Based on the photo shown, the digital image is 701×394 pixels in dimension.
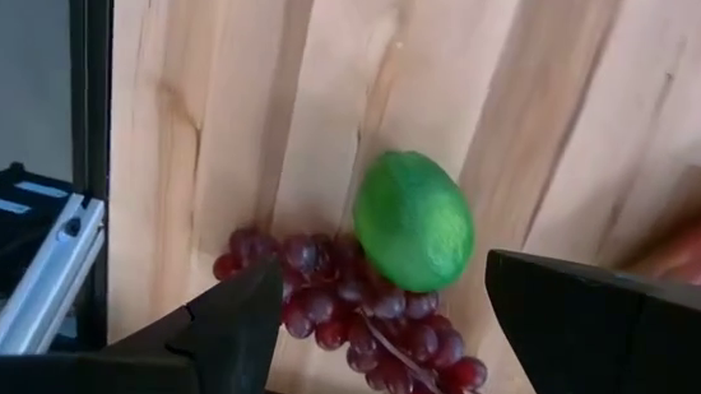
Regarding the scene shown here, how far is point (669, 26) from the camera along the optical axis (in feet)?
0.567

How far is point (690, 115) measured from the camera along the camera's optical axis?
18.4 centimetres

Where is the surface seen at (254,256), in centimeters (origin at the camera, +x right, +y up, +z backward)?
(-4.8, -3.0, -20.7)

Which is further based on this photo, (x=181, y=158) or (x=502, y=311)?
(x=181, y=158)

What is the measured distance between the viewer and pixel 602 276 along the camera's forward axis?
0.243 feet

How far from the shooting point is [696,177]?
19.3 centimetres

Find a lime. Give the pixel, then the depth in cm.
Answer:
(416, 219), 16.7 cm

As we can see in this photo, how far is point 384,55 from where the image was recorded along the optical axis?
189 millimetres

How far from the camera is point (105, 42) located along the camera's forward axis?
200 mm

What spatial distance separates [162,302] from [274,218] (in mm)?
96

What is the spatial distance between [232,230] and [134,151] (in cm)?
6.6

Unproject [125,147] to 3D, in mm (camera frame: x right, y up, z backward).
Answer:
(-120, 26, -218)

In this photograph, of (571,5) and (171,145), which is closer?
(571,5)

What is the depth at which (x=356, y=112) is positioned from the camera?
19.9cm

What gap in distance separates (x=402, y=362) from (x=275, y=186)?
0.356 feet

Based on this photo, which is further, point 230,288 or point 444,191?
point 444,191

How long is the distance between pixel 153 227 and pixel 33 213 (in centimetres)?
6.8

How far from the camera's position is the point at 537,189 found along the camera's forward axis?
0.664 feet
